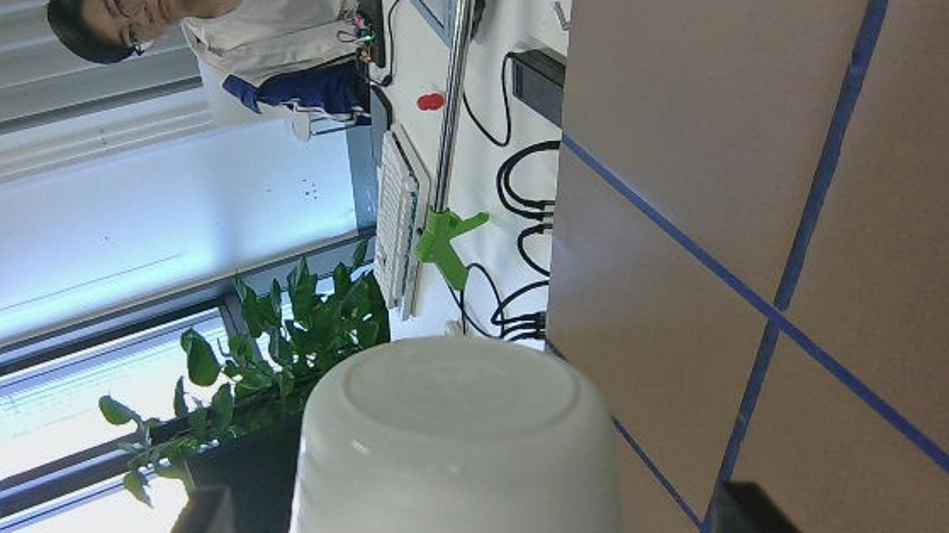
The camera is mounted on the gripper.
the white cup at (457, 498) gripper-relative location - Left 0.2 inches, up 0.7 inches and back 1.4 inches.
